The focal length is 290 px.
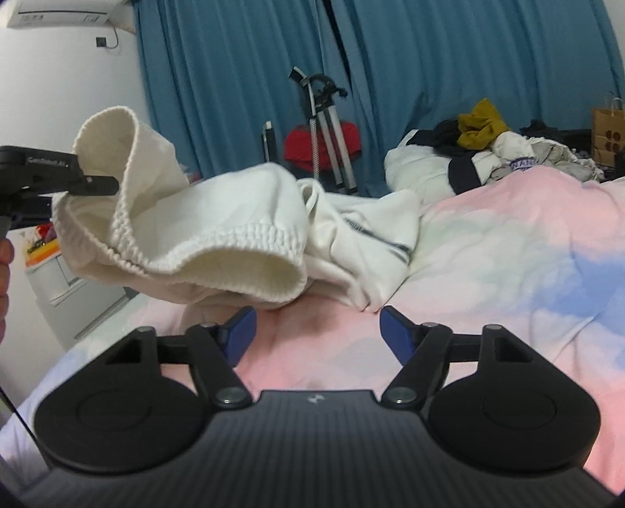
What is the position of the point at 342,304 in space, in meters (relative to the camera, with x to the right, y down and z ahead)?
(0.027, 0.073, 0.338)

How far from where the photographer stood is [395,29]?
108.2 centimetres

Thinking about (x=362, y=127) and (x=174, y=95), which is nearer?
(x=362, y=127)

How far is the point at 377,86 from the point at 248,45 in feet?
2.548

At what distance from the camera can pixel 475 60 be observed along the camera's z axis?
102.0 centimetres

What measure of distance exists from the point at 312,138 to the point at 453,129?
663mm

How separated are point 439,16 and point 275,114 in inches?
40.19

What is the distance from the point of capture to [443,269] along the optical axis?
34.7 centimetres

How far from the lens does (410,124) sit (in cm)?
128.3

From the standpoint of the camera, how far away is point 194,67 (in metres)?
1.486

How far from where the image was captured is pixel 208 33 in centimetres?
135.0

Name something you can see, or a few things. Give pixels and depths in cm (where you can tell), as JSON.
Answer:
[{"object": "white sweater", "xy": [219, 238]}, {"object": "bed", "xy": [508, 250], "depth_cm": 31.4}]

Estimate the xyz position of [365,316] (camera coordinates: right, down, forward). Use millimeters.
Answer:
(50, 81, 312)

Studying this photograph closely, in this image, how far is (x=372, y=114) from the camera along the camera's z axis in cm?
132.6

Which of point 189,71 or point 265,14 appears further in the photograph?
point 189,71

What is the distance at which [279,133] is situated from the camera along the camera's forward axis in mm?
1507

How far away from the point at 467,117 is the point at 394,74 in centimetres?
45.2

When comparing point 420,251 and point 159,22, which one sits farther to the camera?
point 159,22
